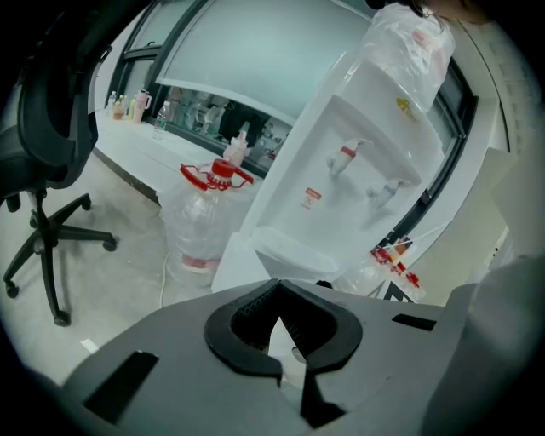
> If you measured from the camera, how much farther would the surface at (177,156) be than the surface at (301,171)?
11.1 inches
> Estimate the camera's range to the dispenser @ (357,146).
6.6 inches
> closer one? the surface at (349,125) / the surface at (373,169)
The surface at (349,125)
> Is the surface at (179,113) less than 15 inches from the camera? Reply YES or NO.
NO
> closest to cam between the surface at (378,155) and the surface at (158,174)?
The surface at (378,155)
